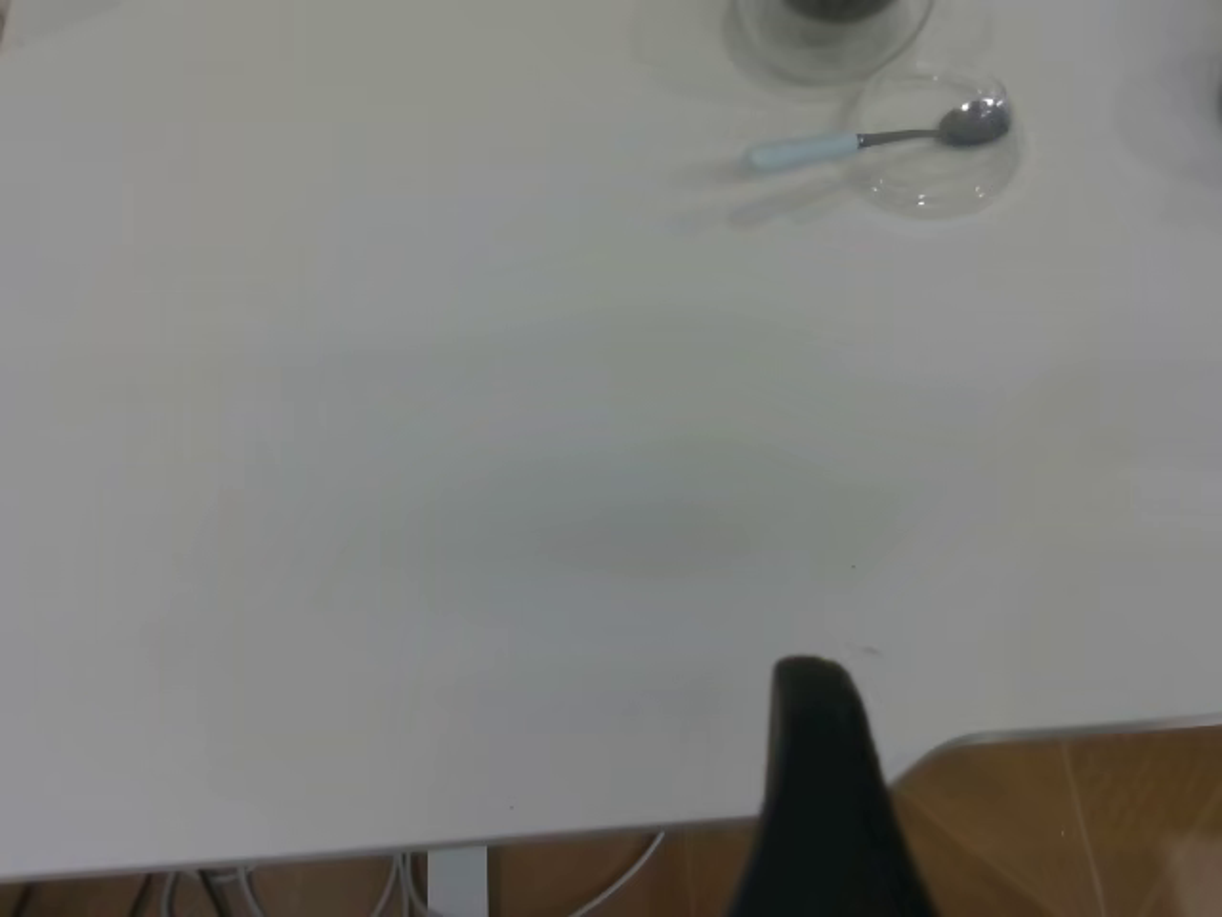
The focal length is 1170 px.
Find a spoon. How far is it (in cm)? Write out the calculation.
Location: (978, 123)
Edge pixels: (753, 169), (1011, 114)
Size in the image = √((1011 - 753)² + (169 - 114)²) = 264 px
Actual size ≈ 13.0 cm
Distance from the camera = focal length × actual size / size in the image = 1170 × 13.0 / 264 = 57.6 cm
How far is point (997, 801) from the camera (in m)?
1.16
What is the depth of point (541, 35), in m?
0.62
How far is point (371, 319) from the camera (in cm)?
55.4
